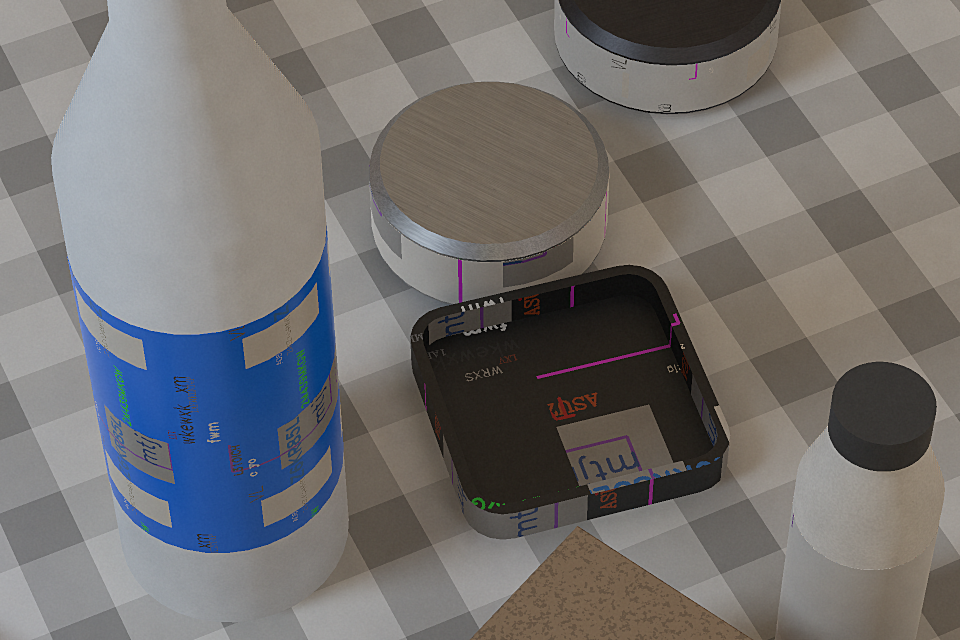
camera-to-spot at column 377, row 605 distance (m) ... 0.934
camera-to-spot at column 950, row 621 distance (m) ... 0.928
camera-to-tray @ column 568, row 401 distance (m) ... 0.982
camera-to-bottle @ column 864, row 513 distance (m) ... 0.832
